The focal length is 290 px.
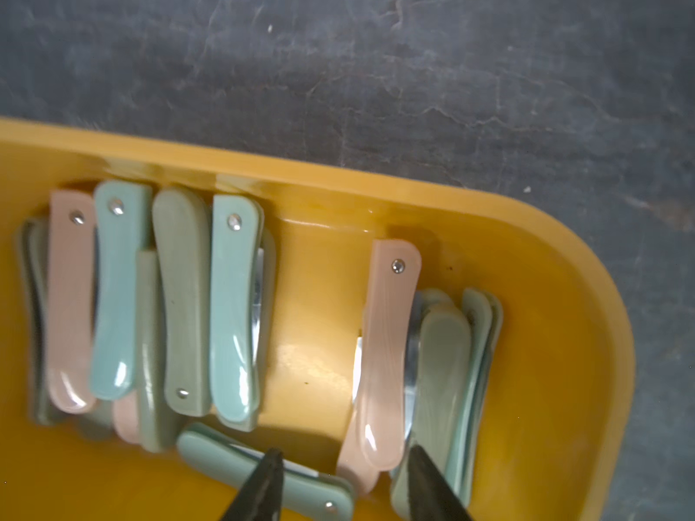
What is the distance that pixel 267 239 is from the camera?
13.4 centimetres

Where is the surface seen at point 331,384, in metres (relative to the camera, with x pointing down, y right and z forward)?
(0.060, -0.008, 0.152)

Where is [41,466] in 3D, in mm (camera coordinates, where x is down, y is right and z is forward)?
(94, -150, 142)

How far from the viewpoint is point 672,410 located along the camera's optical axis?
0.478 ft

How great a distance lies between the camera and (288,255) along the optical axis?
144 millimetres

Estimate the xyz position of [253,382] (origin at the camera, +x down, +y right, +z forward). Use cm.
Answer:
(5.2, -4.3, 13.4)

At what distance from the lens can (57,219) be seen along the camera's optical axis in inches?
5.16

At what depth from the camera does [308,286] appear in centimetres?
14.5

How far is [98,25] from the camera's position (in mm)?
139

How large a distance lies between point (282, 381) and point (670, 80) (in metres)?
0.219

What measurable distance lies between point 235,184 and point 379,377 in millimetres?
99

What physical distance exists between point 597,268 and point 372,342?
82mm

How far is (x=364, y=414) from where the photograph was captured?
0.435 feet

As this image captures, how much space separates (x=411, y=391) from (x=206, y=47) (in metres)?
0.175

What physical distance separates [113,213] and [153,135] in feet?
0.139

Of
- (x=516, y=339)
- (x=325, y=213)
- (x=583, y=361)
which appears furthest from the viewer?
(x=325, y=213)

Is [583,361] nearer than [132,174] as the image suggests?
Yes

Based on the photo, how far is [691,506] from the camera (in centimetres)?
15.2

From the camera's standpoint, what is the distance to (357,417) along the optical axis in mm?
135

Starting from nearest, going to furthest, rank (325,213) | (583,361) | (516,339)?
(583,361) < (516,339) < (325,213)

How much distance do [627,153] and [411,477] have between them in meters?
0.156
